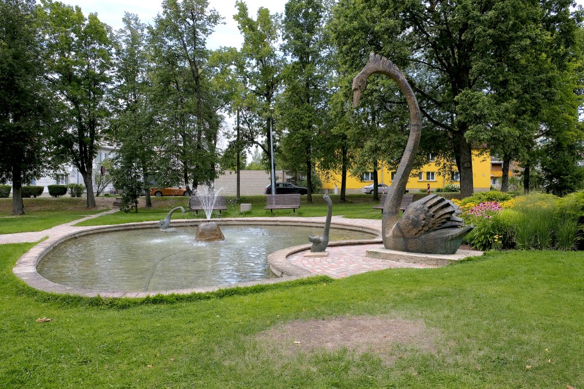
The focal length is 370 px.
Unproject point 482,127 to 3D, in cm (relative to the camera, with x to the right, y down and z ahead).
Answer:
(708, -250, 1376)

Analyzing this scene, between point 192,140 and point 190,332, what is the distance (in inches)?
776

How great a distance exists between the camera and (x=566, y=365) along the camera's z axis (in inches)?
111

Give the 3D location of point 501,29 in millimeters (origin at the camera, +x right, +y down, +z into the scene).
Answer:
(7843, -6191, 13828)

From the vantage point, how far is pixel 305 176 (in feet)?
149

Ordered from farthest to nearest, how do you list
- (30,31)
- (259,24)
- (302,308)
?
1. (259,24)
2. (30,31)
3. (302,308)

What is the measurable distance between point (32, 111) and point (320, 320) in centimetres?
2080

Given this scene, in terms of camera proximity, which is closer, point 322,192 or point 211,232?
point 211,232

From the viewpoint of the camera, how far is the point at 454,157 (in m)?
21.0

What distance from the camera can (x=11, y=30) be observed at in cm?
1838

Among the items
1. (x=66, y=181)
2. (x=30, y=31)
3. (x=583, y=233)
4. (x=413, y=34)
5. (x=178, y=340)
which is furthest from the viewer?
(x=66, y=181)

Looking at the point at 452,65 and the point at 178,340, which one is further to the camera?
the point at 452,65

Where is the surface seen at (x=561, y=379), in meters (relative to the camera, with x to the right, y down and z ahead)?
(1.93, 1.33, 2.64)

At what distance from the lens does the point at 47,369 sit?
9.36ft

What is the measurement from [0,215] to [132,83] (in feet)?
35.8

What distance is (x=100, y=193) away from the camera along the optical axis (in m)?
37.5

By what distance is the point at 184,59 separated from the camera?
22.4 metres

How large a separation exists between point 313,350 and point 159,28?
22754 millimetres

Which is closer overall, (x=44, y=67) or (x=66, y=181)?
(x=44, y=67)

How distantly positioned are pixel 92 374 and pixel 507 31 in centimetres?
1676

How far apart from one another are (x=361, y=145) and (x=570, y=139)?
1104 centimetres

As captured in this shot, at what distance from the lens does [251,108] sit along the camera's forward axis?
83.8 ft

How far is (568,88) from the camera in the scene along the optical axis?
18281mm
